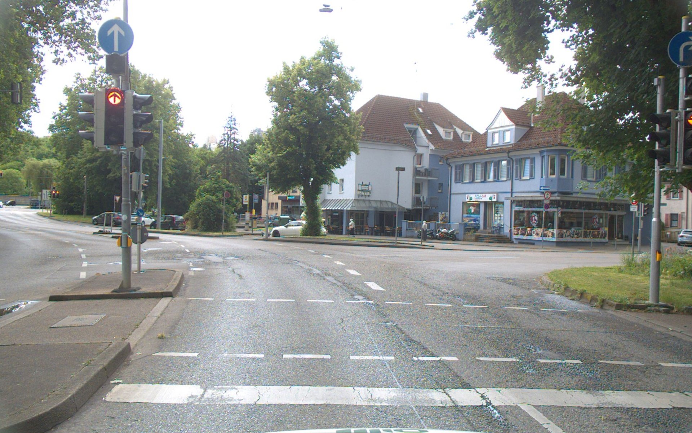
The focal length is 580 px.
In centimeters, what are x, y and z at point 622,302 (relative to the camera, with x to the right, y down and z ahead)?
(492, 154, 1058)

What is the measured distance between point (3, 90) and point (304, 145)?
17.8 m

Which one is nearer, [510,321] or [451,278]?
[510,321]

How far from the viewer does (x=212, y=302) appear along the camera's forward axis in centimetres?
989

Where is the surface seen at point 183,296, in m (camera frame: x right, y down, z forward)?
(-3.04, 1.44, 10.50)

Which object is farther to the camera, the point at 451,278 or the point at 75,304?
the point at 451,278

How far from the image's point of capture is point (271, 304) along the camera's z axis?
9727 millimetres

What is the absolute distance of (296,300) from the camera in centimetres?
1034

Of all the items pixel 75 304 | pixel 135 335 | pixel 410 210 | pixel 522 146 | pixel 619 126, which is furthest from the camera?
pixel 410 210

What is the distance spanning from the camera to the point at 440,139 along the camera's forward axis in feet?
203

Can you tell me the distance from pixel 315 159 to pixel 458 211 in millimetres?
20290

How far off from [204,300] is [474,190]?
145 feet

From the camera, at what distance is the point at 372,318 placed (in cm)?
860

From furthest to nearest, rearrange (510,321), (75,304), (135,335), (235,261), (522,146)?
(522,146) > (235,261) > (75,304) > (510,321) > (135,335)

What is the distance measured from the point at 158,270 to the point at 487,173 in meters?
39.5

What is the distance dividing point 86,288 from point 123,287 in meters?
1.14

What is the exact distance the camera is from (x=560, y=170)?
5208 centimetres

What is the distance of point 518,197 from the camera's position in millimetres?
45813

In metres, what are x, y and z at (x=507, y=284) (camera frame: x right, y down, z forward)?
(3.87, 1.69, 14.45)

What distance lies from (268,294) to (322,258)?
9588mm

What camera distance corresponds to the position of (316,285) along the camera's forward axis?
40.8 ft

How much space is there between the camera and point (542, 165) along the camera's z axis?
44.9m
